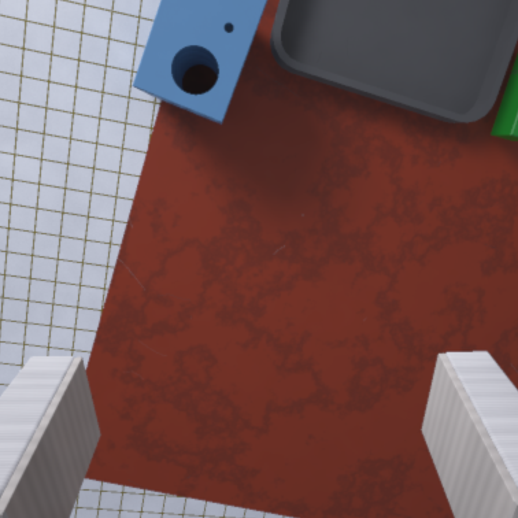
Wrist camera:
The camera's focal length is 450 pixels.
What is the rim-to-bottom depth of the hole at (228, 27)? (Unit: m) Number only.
0.008
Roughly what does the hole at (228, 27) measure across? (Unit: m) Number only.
0.005
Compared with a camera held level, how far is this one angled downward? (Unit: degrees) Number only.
73
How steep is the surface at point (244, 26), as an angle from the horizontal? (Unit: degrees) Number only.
0
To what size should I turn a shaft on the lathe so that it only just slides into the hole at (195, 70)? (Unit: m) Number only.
0.023
